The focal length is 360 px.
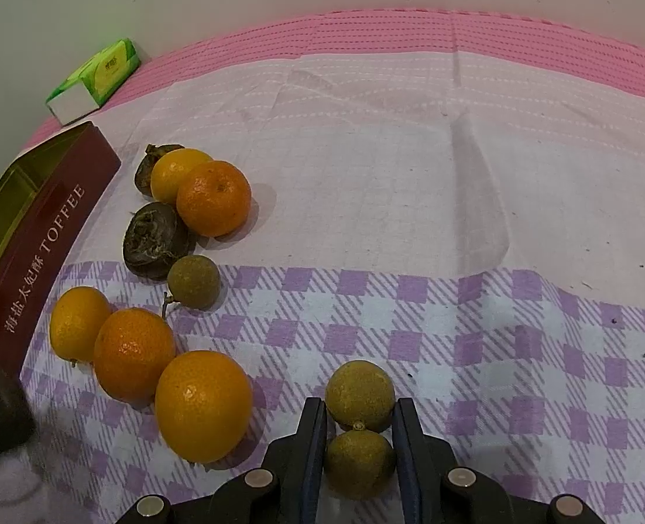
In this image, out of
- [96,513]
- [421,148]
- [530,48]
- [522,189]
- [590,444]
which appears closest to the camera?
[590,444]

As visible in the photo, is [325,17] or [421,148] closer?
[421,148]

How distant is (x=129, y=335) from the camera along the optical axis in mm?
126

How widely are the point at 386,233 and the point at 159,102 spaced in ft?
1.001

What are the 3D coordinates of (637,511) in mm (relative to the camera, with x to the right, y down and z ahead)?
(116, 88, 69)

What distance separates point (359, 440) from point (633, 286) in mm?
142

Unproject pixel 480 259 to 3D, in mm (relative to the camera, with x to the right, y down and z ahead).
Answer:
(65, -3, 138)

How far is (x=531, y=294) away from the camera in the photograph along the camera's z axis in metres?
0.118

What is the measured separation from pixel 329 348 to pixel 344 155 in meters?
0.115

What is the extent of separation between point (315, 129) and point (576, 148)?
0.166 metres

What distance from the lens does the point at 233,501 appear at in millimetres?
64

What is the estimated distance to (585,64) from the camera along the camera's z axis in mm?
242

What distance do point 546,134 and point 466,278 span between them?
5.10 inches

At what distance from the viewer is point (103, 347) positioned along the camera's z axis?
0.408 feet

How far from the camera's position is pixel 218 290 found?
0.157 meters

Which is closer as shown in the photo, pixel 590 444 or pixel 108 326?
pixel 590 444

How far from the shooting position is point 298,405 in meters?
0.127

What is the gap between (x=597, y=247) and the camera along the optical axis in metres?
0.136

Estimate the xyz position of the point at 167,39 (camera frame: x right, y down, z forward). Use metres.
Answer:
(-0.239, -0.344, 0.434)

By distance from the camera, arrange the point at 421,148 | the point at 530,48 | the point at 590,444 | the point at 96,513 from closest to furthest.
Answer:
1. the point at 590,444
2. the point at 96,513
3. the point at 421,148
4. the point at 530,48

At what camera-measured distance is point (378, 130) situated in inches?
8.23

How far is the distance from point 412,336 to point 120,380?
11.7 cm

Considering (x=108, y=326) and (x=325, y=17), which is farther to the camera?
(x=325, y=17)
